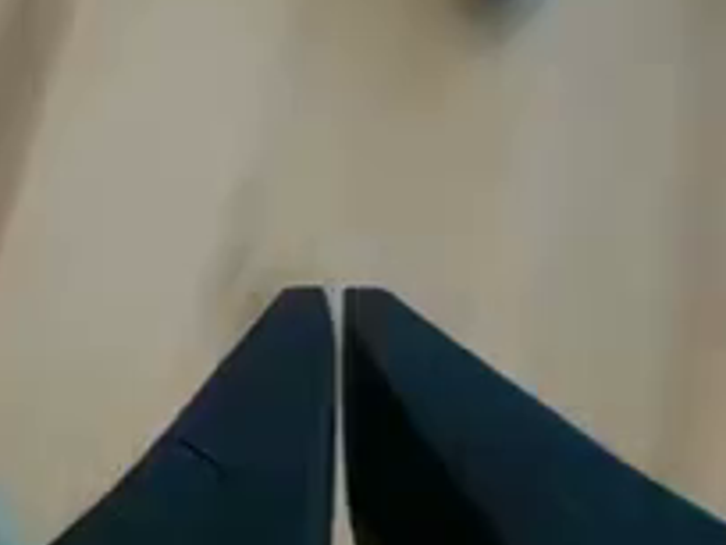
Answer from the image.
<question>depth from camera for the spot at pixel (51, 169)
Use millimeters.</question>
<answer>That's 201 millimeters.</answer>
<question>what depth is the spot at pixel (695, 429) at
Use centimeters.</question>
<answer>Depth: 22.7 centimeters.</answer>
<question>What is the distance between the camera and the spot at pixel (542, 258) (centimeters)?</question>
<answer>Maybe 22.4 centimeters.</answer>
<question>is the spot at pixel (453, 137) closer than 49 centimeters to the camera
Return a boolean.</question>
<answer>true</answer>
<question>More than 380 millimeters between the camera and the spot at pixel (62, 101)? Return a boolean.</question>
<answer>false</answer>
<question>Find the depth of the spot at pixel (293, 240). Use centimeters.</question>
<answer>The depth is 21.1 centimeters.</answer>
